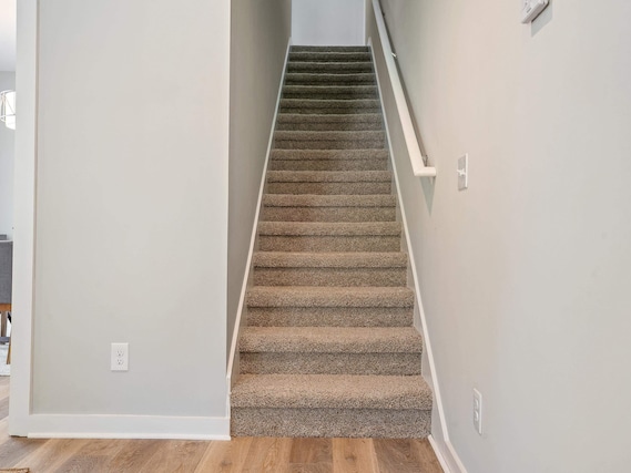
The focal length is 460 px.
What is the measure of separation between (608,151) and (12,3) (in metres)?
5.17

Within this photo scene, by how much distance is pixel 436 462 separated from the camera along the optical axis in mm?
1694

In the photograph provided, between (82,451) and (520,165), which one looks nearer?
(520,165)

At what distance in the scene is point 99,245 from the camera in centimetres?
195

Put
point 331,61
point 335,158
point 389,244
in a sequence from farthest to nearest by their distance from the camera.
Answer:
point 331,61 > point 335,158 > point 389,244

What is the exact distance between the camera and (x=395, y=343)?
2111mm

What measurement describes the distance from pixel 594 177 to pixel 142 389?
72.1 inches

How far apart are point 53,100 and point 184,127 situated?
562 mm

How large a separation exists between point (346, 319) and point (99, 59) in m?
1.65

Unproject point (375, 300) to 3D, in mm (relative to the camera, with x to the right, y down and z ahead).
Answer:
(309, 331, 2342)

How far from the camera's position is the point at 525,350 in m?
1.07

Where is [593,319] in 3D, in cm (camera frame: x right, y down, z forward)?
(49, 15, 79)

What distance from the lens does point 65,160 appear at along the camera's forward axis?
1951 millimetres

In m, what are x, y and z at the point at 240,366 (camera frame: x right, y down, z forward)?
(-0.35, 0.61, 2.15)

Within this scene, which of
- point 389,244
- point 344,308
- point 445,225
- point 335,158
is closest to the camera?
point 445,225

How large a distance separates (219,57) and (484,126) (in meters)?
1.17

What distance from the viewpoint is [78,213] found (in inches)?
76.7

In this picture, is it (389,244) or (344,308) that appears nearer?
(344,308)

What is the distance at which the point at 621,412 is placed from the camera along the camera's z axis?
715 mm

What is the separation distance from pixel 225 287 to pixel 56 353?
2.50 ft

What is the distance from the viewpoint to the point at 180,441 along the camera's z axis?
1.89 metres

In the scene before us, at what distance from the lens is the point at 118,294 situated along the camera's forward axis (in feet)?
6.37

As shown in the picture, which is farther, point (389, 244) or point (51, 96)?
point (389, 244)
